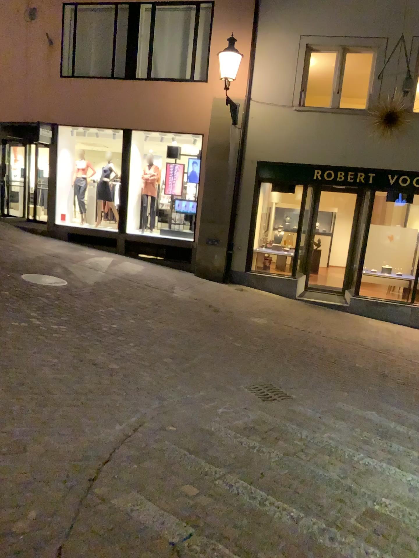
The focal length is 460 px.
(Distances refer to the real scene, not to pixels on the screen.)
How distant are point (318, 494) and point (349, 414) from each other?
6.26ft

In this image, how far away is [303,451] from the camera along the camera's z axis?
3.41 metres

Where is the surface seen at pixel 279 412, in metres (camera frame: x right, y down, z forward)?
(0.64, 1.27, 4.23)

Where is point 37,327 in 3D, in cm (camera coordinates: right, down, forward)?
(-184, 58, 497)

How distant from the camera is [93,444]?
2.92m

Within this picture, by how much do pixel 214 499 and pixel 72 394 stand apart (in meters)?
1.61

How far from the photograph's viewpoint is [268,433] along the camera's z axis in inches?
144

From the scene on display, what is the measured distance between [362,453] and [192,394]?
1.53 metres

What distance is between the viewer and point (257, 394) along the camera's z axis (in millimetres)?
4629

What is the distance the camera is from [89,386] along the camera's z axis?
12.8ft

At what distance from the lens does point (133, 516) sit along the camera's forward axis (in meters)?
2.20

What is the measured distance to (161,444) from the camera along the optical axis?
3094 mm

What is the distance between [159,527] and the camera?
213 centimetres

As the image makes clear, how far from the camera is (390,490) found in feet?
9.86

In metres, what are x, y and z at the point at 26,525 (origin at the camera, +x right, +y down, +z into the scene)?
(-0.81, 1.12, 2.06)
